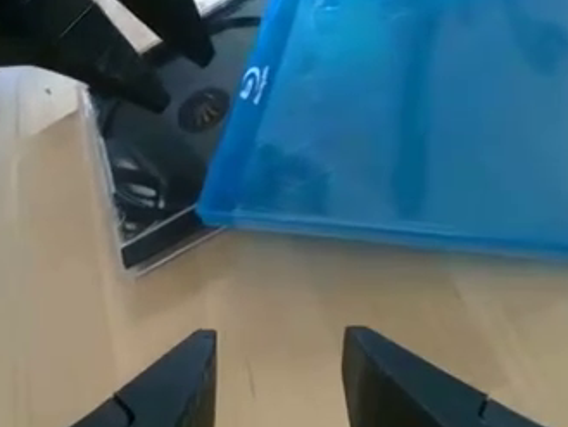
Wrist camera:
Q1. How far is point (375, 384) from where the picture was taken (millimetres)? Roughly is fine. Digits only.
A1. 91

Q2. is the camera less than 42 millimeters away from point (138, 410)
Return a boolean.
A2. False

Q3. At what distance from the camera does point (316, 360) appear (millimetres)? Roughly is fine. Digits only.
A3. 208

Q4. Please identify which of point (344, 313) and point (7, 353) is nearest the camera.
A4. point (344, 313)

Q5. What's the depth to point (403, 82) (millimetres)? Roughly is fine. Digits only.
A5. 239

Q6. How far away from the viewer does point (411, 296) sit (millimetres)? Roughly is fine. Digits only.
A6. 208

